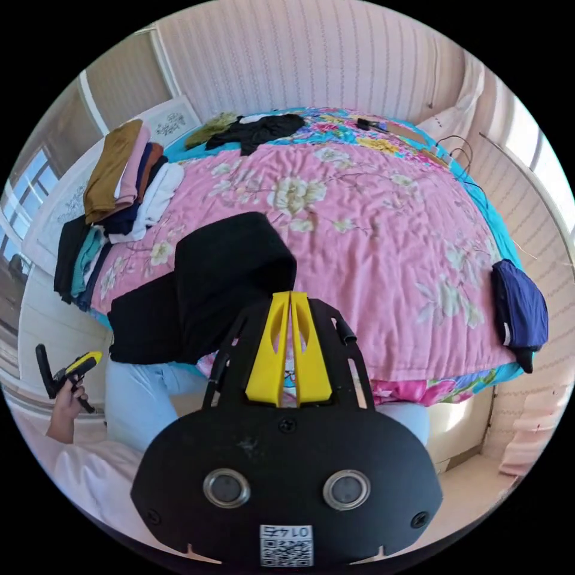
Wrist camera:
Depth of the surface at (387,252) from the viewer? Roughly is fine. I'd say 11 inches.
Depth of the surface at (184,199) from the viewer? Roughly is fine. I'd say 17 inches.
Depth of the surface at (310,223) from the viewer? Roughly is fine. I'd say 13 inches.
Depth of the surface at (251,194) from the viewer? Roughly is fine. I'd say 16 inches.
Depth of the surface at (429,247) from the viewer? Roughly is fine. I'd say 11 inches.
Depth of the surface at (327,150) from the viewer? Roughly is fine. I'd say 17 inches.
